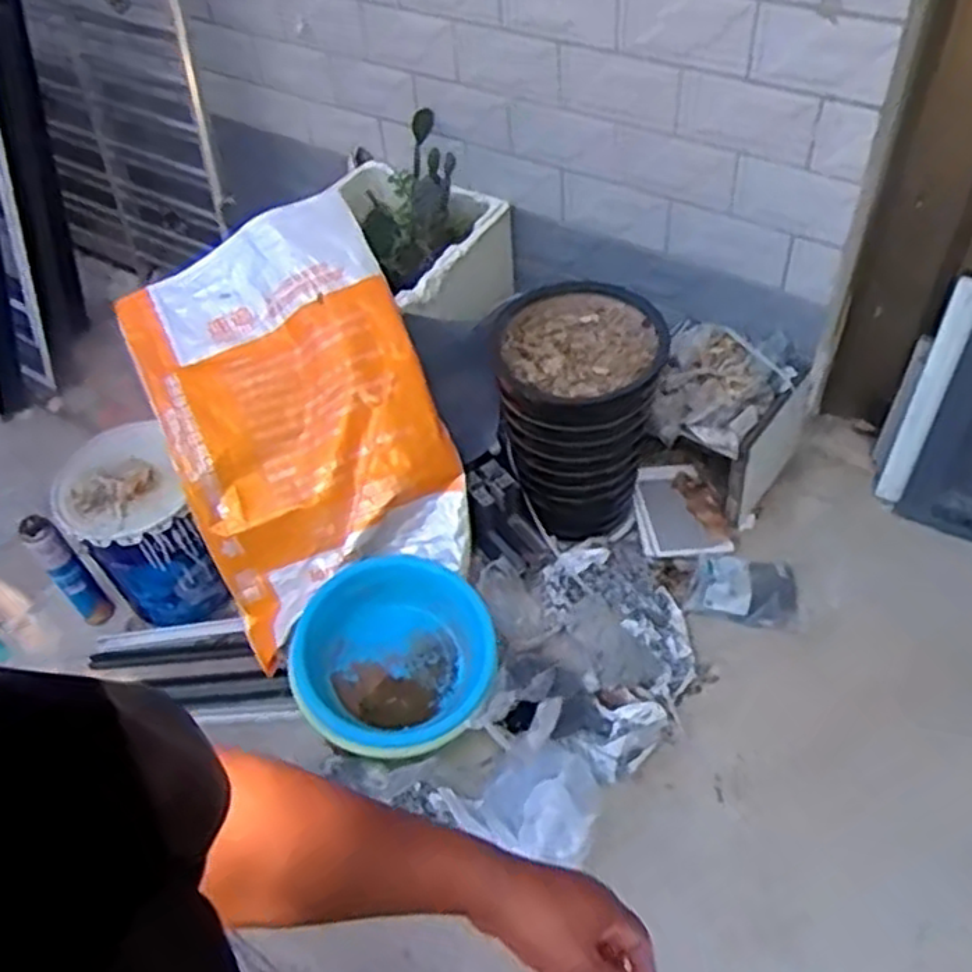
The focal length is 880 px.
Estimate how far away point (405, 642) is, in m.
1.615
